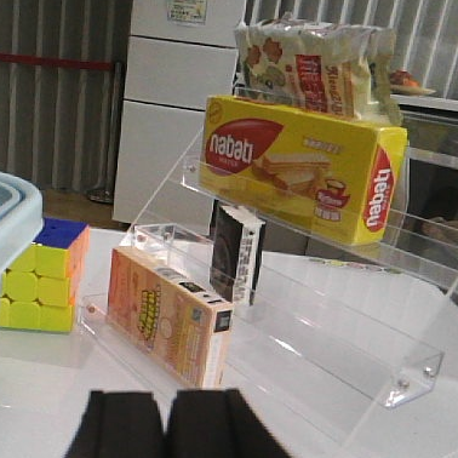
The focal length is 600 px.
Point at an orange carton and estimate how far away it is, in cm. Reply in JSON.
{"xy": [318, 171], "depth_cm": 47.9}
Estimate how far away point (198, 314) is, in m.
0.48
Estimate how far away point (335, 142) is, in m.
0.46
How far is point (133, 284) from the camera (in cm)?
55.3
